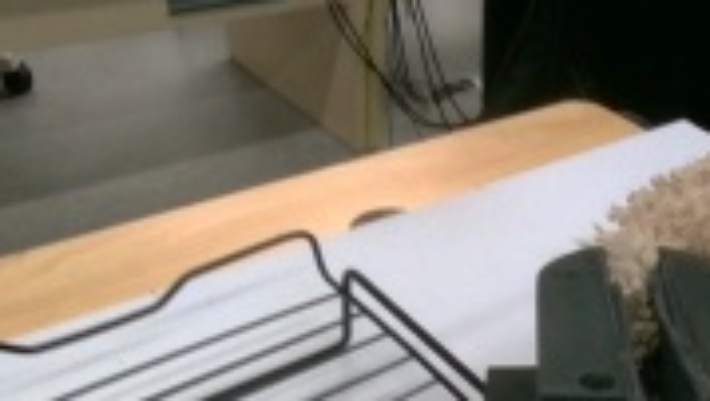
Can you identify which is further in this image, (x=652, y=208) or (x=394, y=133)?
(x=394, y=133)

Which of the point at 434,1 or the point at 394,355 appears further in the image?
the point at 434,1

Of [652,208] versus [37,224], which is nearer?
[652,208]

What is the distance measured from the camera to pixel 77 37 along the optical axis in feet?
4.839

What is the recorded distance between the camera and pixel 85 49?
88.57 inches

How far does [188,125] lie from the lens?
1.936 meters

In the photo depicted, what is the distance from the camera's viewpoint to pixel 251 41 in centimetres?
211.1

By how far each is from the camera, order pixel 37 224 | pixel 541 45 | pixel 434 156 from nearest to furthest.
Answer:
pixel 434 156, pixel 541 45, pixel 37 224

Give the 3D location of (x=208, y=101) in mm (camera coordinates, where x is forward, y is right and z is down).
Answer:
(2040, -309, -214)

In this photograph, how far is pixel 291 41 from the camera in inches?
76.63

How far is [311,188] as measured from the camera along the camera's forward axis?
1.874ft

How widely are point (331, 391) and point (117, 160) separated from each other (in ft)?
4.882

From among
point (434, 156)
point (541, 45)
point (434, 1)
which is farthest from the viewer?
point (434, 1)

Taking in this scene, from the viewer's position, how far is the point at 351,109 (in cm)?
184.8

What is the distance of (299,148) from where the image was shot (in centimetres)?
185.5

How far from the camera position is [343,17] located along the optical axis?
5.538 ft

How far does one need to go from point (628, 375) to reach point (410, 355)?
1.081 feet

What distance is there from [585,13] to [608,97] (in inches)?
8.14

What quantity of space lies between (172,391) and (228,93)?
5.705 ft

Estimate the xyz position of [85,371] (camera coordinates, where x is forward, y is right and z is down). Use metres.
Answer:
(0.398, -0.113, 0.074)

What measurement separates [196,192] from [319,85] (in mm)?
380

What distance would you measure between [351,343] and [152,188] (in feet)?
4.452

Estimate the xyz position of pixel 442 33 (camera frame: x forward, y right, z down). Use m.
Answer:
(1.807, 0.184, -0.341)
